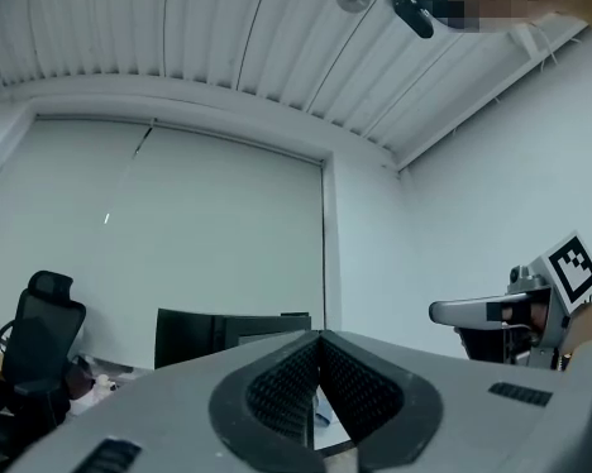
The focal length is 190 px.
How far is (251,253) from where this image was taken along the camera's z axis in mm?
1447

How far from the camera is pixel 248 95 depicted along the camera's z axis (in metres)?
1.607

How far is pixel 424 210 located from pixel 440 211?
203mm

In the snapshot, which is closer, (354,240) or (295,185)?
(354,240)

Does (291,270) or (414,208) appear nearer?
(291,270)

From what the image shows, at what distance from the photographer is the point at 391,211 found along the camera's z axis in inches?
72.87

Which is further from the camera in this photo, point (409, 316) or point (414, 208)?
point (414, 208)

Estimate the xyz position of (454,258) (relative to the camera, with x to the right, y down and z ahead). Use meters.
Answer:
(1.464, 0.212, 1.420)

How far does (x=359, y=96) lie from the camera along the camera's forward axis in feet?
5.086

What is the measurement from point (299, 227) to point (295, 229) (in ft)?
0.148

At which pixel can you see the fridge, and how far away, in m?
(204,331), 0.409 m

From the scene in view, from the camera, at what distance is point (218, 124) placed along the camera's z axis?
1.605 m

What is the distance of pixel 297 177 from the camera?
184.1 centimetres

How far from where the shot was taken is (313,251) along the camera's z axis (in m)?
1.626

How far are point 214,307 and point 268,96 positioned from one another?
1.942 metres

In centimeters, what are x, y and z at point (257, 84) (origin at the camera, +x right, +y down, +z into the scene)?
(-39.5, -144.1, 152.2)

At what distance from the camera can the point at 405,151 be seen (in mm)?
1980

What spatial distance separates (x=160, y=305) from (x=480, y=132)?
10.098 ft
